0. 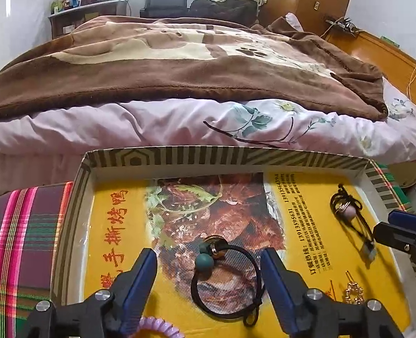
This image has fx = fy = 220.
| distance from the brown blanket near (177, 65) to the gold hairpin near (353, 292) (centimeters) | 61 |
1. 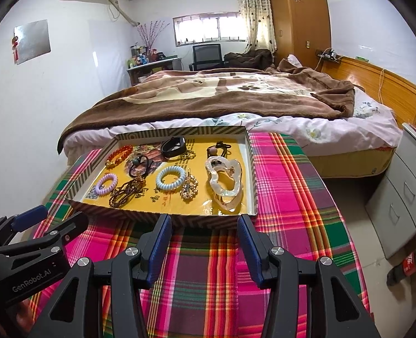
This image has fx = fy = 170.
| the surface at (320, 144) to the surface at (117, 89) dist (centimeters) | 233 |
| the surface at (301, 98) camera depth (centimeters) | 80 |
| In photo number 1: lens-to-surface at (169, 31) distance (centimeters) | 200 |
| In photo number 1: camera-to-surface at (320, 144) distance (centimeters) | 53 |
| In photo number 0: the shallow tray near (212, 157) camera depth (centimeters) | 20 |
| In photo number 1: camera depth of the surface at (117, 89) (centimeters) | 188 |
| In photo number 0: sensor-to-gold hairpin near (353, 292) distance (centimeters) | 13 |
